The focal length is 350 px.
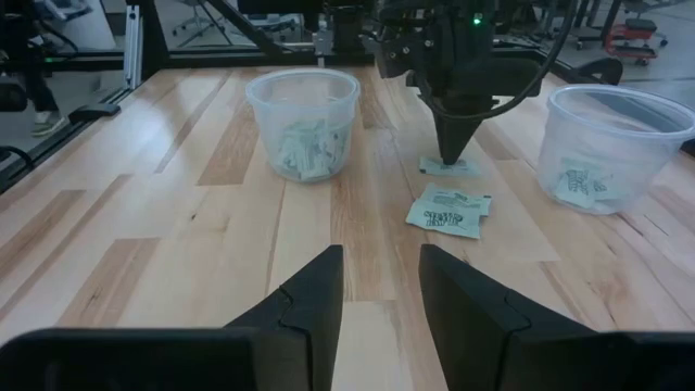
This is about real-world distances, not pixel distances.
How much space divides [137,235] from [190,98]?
1.059 ft

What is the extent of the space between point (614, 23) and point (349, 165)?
451.9 cm

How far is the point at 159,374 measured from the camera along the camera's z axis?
3.6 centimetres

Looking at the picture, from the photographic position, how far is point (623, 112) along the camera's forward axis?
1.044ft

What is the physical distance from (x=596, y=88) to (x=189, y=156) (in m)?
0.43

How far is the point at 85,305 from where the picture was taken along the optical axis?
9.26 inches

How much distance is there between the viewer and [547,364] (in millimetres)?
48

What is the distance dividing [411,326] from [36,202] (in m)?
0.36

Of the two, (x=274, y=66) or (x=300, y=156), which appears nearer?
(x=300, y=156)

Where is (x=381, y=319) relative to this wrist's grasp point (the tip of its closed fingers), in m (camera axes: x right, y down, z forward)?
(0.010, 0.061, 0.119)

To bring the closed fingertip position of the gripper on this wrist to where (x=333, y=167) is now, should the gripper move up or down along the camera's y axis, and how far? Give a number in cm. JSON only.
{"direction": "up", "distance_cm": 4.7}

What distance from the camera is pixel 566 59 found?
0.62 metres

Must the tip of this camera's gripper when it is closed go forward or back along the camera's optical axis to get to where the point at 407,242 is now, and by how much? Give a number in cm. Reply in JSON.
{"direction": "forward", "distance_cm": 17.6}

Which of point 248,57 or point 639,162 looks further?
point 248,57

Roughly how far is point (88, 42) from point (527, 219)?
91.0 centimetres

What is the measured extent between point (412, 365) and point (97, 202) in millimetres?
317

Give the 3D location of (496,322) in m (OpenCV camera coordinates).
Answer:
(0.026, 0.022, 0.062)

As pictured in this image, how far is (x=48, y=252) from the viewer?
0.28m

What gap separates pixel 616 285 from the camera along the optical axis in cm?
24.9

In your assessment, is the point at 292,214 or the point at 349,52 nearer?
the point at 292,214

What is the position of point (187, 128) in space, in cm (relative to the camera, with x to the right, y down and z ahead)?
(-21.2, -8.9, 45.9)

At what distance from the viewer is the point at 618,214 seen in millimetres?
312

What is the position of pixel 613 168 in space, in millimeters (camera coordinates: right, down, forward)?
(212, -22, 280)

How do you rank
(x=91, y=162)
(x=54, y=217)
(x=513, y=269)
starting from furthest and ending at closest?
(x=91, y=162), (x=54, y=217), (x=513, y=269)

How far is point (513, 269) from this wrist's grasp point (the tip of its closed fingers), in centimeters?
19.2

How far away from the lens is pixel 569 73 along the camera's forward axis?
23.29 inches

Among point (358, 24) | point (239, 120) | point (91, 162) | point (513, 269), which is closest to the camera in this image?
point (513, 269)
